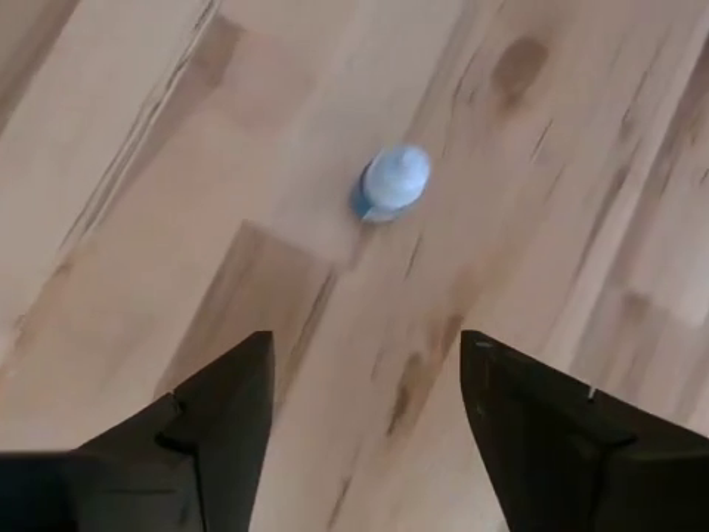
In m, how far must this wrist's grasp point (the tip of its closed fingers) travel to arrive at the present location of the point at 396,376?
0.071

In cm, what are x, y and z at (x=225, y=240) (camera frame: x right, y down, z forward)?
(-4.7, -0.9, 17.2)

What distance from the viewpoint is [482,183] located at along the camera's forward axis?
0.189m

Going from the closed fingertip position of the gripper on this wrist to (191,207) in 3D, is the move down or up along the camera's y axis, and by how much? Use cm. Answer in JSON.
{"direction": "up", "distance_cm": 4.0}

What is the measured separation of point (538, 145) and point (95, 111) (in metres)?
0.170

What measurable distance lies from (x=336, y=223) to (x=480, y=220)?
56 mm

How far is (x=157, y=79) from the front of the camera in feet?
0.570

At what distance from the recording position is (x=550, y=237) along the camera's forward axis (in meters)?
0.191

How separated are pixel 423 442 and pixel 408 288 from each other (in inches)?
2.21

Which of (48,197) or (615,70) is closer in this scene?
(48,197)

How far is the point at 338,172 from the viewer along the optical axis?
18.1 cm

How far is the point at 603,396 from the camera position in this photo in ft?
0.245

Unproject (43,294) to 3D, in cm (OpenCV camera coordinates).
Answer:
(-10.9, 1.0, 16.1)

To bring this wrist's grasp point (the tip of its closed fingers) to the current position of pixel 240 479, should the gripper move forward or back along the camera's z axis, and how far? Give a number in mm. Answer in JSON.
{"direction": "back", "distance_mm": 34}

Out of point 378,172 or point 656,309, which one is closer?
point 378,172

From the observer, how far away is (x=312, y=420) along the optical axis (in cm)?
17.1

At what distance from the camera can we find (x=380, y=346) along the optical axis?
6.96 inches

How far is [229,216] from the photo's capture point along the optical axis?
17.3 centimetres

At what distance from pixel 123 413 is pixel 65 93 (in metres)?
0.119

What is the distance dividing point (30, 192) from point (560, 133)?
0.664 ft

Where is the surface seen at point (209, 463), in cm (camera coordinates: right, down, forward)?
(-1.9, 2.6, 6.1)

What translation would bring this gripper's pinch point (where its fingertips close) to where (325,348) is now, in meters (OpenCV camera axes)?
(-0.014, 0.011, 0.064)

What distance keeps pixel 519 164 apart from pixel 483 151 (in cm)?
1.5

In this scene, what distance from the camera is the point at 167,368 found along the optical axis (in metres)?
0.165
